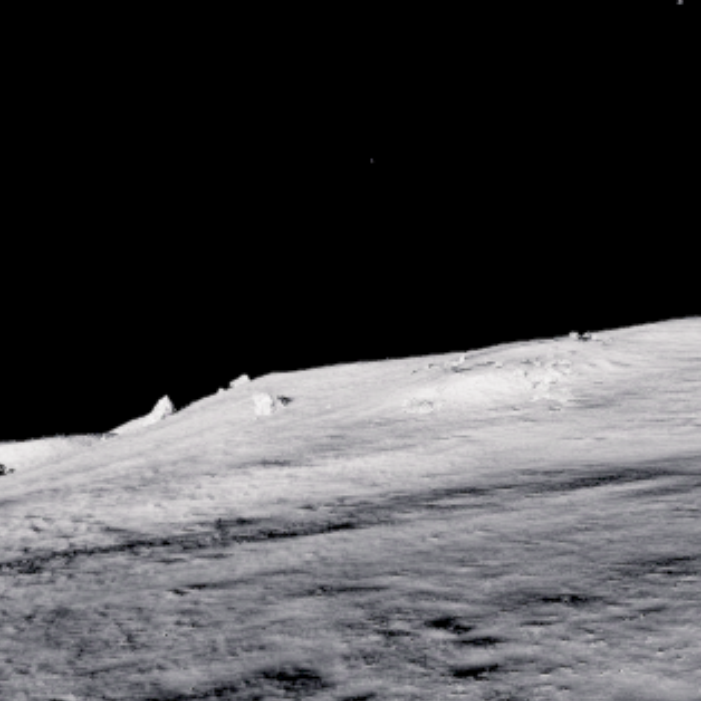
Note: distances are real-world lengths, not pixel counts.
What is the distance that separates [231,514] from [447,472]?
927cm

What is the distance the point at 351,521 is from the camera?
75.2ft

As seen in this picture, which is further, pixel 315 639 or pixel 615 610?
pixel 315 639

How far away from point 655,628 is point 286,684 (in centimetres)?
456

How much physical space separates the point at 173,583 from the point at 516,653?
34.2ft

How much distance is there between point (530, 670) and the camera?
8368 millimetres

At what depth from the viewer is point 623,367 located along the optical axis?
5232 cm

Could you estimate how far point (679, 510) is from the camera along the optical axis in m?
16.1

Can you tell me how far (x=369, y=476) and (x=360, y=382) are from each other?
3811 cm

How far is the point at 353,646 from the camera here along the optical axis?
10.4 m

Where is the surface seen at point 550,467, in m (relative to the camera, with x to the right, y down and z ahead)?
(7.98, 4.56, 28.41)

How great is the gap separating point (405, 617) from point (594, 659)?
3609 millimetres

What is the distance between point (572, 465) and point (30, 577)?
1892cm

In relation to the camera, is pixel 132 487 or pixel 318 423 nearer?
pixel 132 487

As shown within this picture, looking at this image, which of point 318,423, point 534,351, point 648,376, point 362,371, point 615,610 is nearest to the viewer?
point 615,610

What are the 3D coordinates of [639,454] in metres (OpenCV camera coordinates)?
(11.53, 4.07, 28.24)

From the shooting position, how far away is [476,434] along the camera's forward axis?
41086mm

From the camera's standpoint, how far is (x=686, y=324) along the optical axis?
222ft

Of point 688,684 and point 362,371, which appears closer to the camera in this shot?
point 688,684

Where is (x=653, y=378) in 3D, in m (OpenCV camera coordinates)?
(20.65, 1.87, 47.72)

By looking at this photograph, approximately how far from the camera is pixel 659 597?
10178 millimetres

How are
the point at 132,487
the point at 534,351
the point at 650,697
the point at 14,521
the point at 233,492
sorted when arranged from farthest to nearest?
the point at 534,351 → the point at 132,487 → the point at 14,521 → the point at 233,492 → the point at 650,697

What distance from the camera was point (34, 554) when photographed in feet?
89.6
